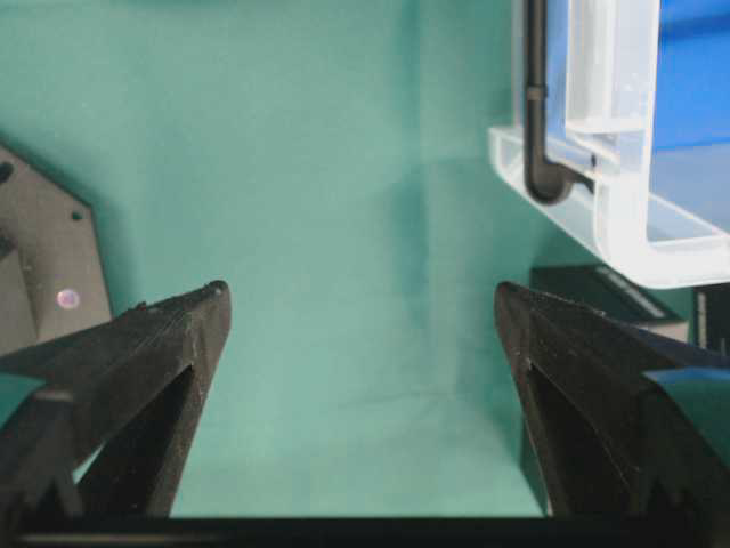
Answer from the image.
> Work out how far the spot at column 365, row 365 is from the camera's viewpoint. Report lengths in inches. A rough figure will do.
roughly 17 inches
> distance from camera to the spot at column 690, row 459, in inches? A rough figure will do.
roughly 3 inches
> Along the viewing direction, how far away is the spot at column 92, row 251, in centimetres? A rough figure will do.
roughly 38 centimetres
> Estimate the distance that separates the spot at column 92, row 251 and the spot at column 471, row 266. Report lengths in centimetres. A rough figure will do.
roughly 21 centimetres
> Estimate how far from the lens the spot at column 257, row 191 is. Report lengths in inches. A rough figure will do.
roughly 15 inches
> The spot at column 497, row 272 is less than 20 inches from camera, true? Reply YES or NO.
YES
